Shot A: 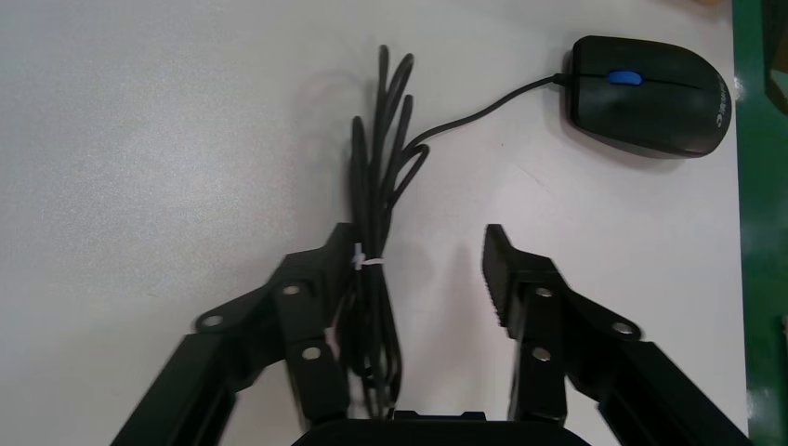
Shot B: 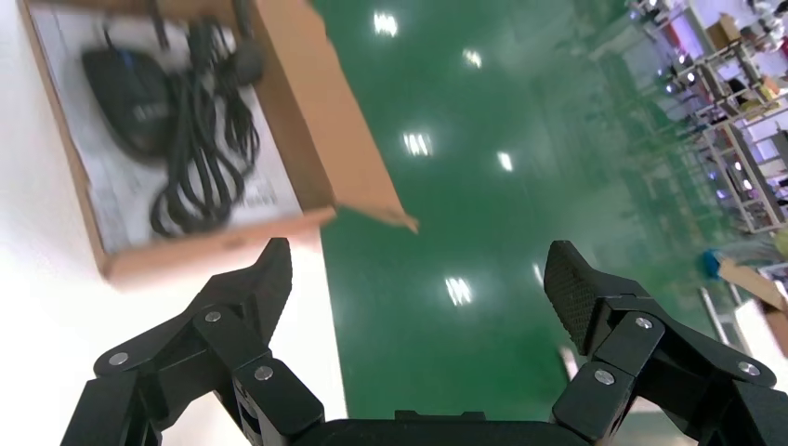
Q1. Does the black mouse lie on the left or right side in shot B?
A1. left

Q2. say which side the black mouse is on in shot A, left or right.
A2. right

